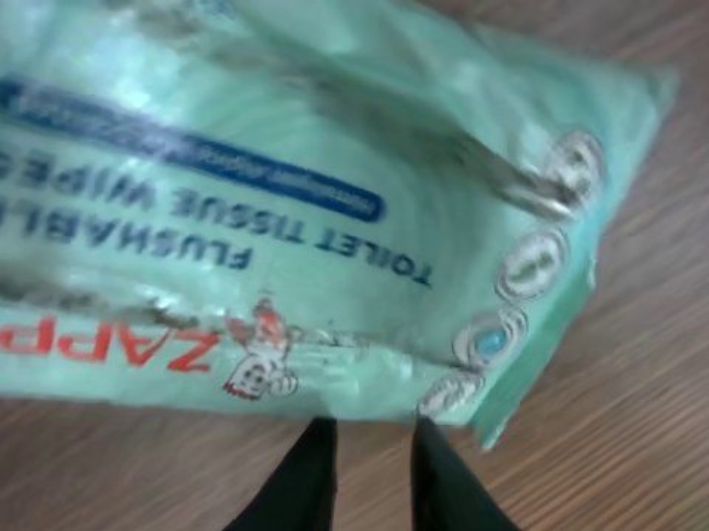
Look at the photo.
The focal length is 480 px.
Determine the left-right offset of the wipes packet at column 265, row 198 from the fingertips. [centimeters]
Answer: left by 1.9cm
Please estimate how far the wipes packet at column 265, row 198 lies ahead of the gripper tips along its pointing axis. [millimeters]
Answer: 9mm
